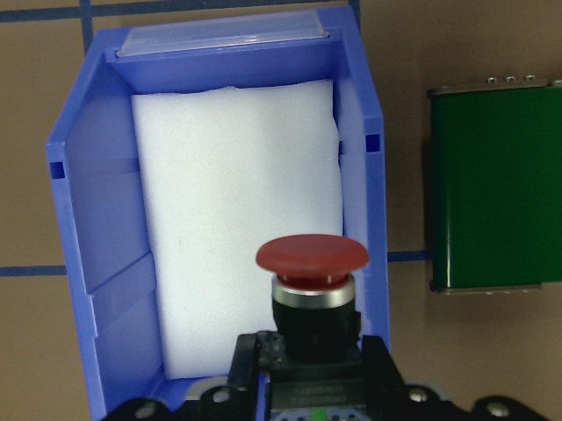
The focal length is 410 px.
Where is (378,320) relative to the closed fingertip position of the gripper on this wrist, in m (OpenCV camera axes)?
(0.049, 0.013, 0.103)

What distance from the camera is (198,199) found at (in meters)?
0.359

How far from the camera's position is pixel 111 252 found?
301mm

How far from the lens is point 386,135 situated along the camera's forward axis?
37.6 centimetres

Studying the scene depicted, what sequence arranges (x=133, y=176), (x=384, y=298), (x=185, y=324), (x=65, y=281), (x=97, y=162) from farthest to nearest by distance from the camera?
(x=65, y=281), (x=185, y=324), (x=133, y=176), (x=97, y=162), (x=384, y=298)

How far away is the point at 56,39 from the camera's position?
0.369 meters

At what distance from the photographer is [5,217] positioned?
39.4 cm

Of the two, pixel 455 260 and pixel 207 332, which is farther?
pixel 207 332

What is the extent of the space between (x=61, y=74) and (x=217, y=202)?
187mm

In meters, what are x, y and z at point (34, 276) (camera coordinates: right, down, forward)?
(-0.246, 0.064, 0.402)

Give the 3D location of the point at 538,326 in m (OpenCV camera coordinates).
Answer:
(0.253, 0.114, 0.402)

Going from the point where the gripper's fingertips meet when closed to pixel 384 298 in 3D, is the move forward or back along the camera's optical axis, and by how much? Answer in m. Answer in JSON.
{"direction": "forward", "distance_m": 0.101}

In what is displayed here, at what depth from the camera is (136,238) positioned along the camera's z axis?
0.343 metres

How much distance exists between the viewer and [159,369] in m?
0.371

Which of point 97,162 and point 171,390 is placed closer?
point 97,162

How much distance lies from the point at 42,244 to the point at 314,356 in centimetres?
35.9

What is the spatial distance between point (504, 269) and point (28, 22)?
1.519ft

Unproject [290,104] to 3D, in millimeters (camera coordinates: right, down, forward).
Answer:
(6, -91, 345)

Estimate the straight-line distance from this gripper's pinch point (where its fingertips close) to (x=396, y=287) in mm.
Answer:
257

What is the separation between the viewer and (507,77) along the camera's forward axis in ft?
1.198

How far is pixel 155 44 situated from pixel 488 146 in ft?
0.867

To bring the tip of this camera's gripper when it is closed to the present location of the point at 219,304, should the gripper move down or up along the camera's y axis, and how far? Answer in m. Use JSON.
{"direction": "down", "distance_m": 0.027}

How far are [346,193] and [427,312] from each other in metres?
0.163

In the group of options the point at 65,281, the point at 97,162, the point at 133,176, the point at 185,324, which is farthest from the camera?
the point at 65,281

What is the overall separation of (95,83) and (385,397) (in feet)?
0.932

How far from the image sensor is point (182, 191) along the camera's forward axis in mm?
358

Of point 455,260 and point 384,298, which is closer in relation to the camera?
point 384,298
